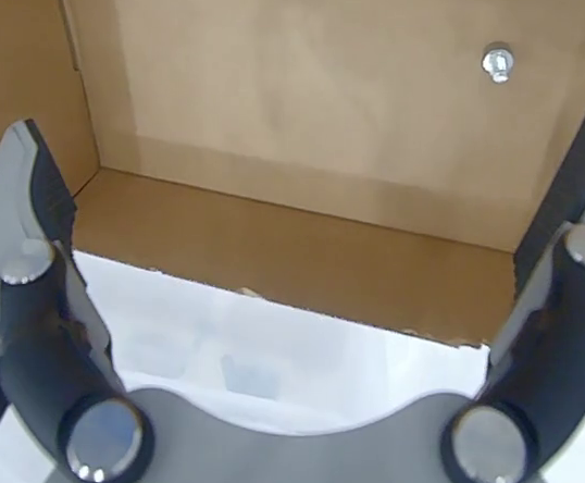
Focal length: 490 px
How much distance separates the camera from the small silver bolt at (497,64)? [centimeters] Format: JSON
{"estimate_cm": 20.8}

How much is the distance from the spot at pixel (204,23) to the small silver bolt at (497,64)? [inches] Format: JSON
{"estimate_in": 5.9}

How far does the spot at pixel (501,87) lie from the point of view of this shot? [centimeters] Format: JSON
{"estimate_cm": 21.6}

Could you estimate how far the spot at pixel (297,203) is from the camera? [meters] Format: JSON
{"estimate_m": 0.298}

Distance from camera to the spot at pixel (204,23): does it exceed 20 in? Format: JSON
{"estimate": false}

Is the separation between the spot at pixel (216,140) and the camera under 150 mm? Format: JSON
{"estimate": false}

